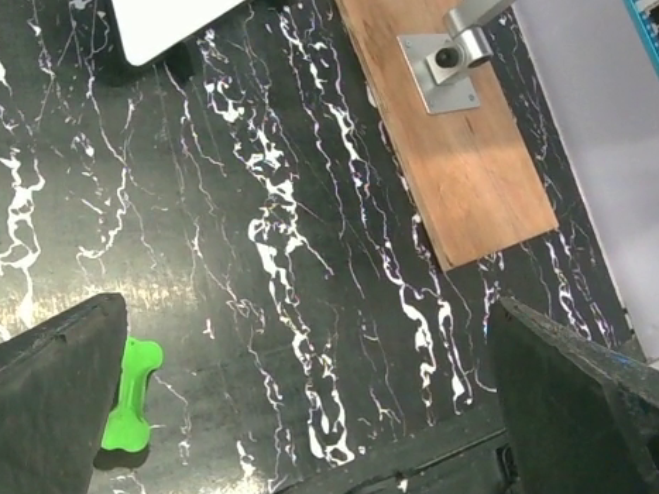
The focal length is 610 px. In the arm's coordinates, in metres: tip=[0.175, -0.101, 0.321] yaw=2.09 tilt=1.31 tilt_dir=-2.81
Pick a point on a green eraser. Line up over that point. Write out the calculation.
Green eraser: pixel (126, 435)
Where the gripper would land: (26, 403)
Error right in the picture ≈ 0.059 m
Error up in the picture ≈ -0.018 m
Picture right, in the arm's axes = (cos(yaw), sin(yaw)) = (cos(2.09), sin(2.09)) = (-0.496, 0.868)
Picture up, in the arm's axes = (-sin(yaw), cos(yaw)) = (-0.868, -0.496)
Move = error right * picture right + error up * picture up = 0.059 * (-0.496, 0.868) + (-0.018) * (-0.868, -0.496) = (-0.014, 0.060) m
Target = tip + move = (0.175, -0.101) + (-0.014, 0.060) = (0.161, -0.041) m
Length of the move = sqrt((-0.014)^2 + 0.060^2) = 0.062 m
Already lined up (within 0.02 m)? 0.062 >= 0.02, so no
